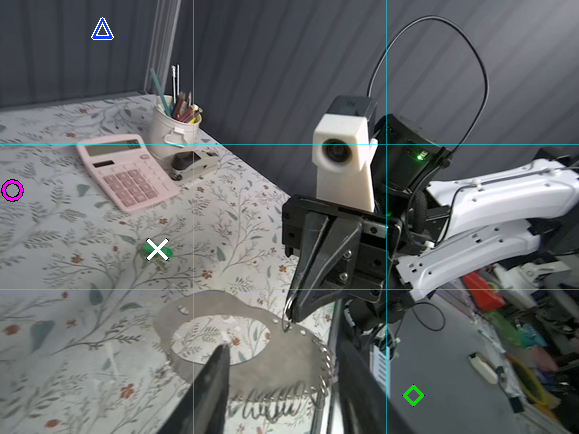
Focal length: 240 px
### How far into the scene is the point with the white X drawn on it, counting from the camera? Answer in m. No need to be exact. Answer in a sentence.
That's 0.40 m.

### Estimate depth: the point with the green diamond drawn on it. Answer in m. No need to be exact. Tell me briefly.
Maybe 0.48 m.

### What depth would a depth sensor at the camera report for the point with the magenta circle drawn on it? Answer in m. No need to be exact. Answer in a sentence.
It's about 0.35 m away.

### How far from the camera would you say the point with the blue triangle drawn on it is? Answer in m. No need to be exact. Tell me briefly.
0.53 m or so.

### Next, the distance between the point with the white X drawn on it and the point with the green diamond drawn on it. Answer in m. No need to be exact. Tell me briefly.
Roughly 0.54 m.

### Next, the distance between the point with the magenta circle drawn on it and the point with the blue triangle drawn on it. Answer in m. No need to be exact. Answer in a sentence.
They're about 0.40 m apart.

